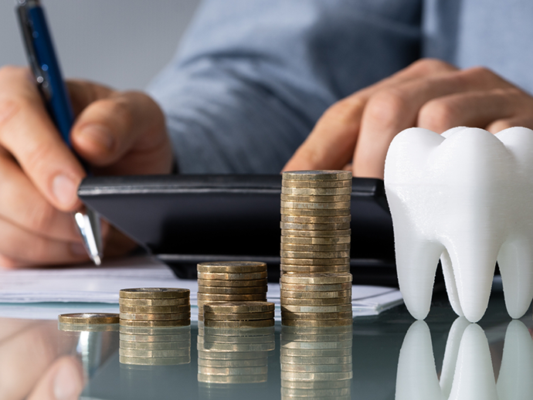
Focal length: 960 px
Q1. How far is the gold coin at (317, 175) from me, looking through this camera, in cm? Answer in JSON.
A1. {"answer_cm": 32.9}

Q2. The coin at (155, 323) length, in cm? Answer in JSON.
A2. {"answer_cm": 2.3}

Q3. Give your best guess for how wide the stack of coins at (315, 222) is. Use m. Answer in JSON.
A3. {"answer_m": 0.023}

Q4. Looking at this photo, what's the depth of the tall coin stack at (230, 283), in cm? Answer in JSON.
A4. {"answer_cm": 32.9}

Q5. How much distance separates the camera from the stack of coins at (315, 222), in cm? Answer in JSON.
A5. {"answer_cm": 32.9}

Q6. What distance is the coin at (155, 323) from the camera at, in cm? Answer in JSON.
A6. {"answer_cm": 31.7}

